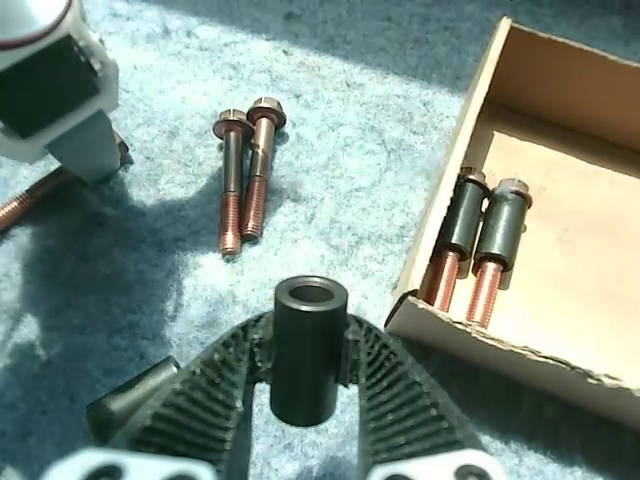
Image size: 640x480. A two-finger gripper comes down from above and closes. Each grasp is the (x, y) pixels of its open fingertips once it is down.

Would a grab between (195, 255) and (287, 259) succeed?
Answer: No

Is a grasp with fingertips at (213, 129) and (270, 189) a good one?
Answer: No

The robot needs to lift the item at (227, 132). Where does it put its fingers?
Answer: [[196, 148], [286, 169]]

